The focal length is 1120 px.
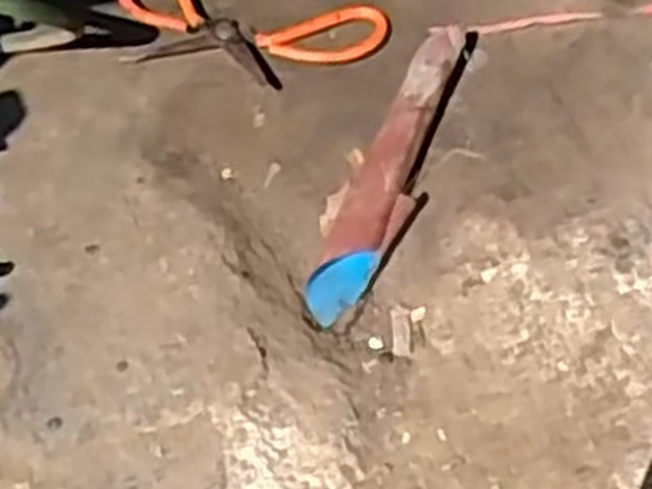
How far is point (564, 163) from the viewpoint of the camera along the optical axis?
751 mm

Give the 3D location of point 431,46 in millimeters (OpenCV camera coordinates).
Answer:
(74, -139, 784)

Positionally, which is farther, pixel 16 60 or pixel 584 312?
pixel 16 60

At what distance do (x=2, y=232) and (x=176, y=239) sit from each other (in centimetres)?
11.1

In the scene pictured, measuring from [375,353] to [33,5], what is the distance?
0.976 ft

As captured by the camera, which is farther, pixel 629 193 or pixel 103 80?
pixel 103 80

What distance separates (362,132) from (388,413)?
0.221 m

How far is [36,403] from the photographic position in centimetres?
63.6

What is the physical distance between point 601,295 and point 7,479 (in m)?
0.358

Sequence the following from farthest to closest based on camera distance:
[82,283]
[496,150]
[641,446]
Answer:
[496,150]
[82,283]
[641,446]

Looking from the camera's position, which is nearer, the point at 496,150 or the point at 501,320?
the point at 501,320

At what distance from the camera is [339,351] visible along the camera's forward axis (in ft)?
2.245

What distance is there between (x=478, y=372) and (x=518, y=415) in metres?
0.036

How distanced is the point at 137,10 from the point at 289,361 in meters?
0.328

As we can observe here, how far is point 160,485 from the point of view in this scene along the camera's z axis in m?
0.616

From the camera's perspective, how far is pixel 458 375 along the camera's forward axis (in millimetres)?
669

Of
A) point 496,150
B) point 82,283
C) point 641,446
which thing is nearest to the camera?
point 641,446

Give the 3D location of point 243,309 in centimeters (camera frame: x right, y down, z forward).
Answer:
(-4.9, 3.9, 68.1)

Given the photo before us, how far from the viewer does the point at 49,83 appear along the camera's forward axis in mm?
807

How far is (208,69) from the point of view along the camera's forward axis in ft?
2.651

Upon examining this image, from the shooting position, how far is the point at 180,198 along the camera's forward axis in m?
0.742

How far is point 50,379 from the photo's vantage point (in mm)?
648

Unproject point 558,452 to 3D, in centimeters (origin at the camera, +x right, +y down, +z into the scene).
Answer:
(13.1, 11.7, 62.9)
